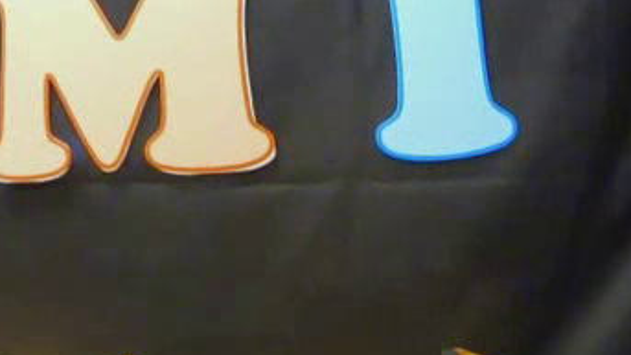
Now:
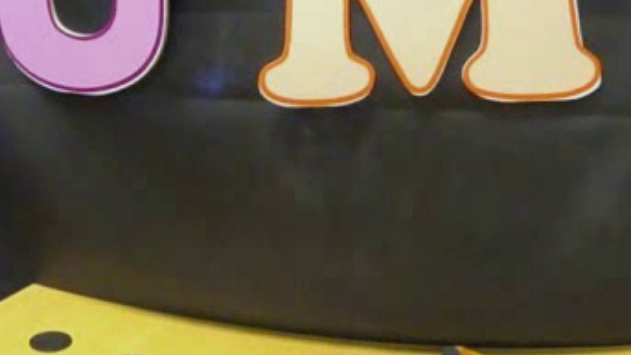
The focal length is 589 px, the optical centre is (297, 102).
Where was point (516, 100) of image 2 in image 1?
[195, 173]
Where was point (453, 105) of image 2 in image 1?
[141, 179]
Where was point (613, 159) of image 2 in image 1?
[297, 223]
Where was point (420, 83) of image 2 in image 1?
[108, 161]
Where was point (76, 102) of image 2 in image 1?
out of view
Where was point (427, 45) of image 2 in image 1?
[114, 127]
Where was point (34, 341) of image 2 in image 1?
out of view
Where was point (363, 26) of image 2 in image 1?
[60, 113]
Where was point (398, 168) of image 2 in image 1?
[105, 233]
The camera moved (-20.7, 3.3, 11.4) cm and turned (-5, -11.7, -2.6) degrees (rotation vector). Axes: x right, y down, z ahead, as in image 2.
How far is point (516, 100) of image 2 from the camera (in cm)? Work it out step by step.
Same point in image 1: (195, 173)
Lens distortion: too large to triangulate
Depth ≈ 57.2 cm
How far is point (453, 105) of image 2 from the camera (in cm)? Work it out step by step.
Same point in image 1: (141, 179)
Lens distortion: too large to triangulate
Depth ≈ 58.6 cm
